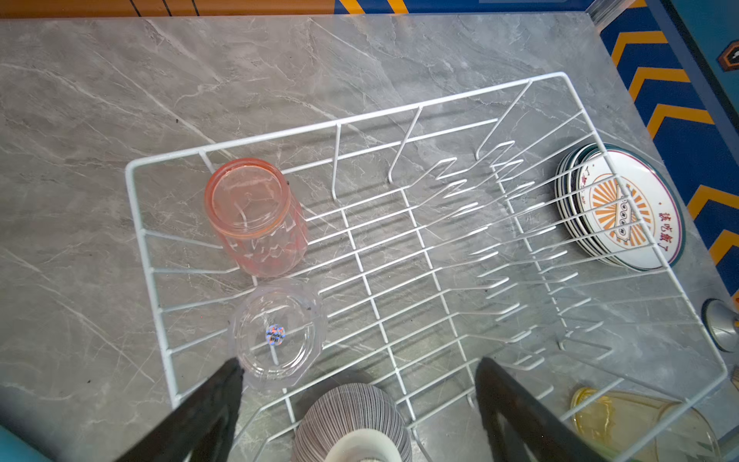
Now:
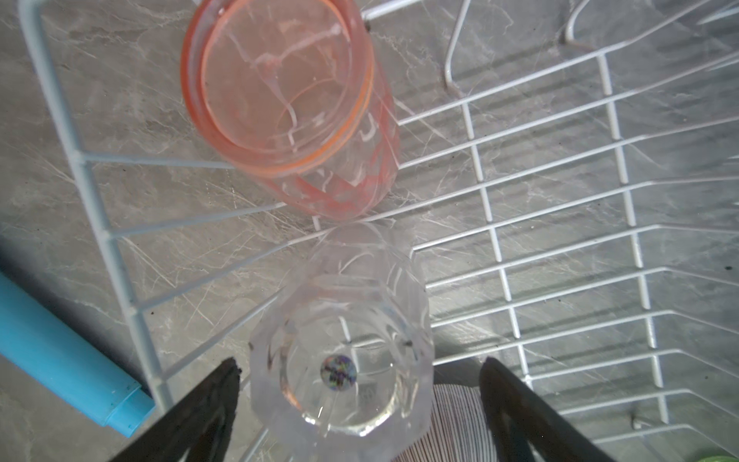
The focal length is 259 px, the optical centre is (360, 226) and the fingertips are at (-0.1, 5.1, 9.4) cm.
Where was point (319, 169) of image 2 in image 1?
[263, 240]
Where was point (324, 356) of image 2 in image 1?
[267, 327]
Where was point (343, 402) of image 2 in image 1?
[277, 353]
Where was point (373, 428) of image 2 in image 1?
[294, 366]
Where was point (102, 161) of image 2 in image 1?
[70, 248]
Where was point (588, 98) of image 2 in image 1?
[403, 207]
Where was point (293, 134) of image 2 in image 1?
[248, 223]
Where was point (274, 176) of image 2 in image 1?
[242, 238]
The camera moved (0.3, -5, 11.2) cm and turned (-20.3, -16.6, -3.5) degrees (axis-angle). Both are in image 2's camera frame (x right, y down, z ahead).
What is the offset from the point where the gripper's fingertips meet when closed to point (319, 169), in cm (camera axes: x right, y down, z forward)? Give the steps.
In image 1: (263, 240)
Lens distortion: small, but non-square pixels can throw off triangulation
Estimated depth ≈ 8.7 cm
Right of the camera = (x - centre x) * depth / focal length = (319 - 360) * 8.7 / 259 = -1.4 cm
Down from the camera = (y - centre y) * depth / focal length = (169 - 226) * 8.7 / 259 = -1.9 cm
From the fingertips = (right, down, depth) - fingertips = (-1.4, -1.9, 8.7) - (-0.1, 5.1, 9.4) = (-1.3, -7.0, -0.7) cm
Is that point where the fingertips would close? no
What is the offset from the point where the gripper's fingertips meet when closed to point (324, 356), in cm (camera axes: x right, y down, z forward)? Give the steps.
In image 1: (267, 327)
Lens distortion: small
Without the rotation = (267, 327) rotated by (20.3, 16.6, 3.5) degrees = (347, 224)
Parallax in y = 224 - 356 = -132 px
Pixels from centre = 224 - 226 = -2 px
Depth = (focal length * move down - pixels from centre * move ahead) / parallax = (259 * (-5) - (-2) * 11.2) / (-132) = (-1295 - (-22.4)) / (-132) = -1272.6 / (-132) = 9.6 cm
Right of the camera ≈ -1.3 cm
Down from the camera ≈ 4.6 cm
From the fingertips = (right, down, depth) - fingertips = (-1.3, 4.6, 9.6) - (-0.1, 5.1, 9.4) = (-1.2, -0.5, 0.2) cm
Is that point where the fingertips would close? maybe
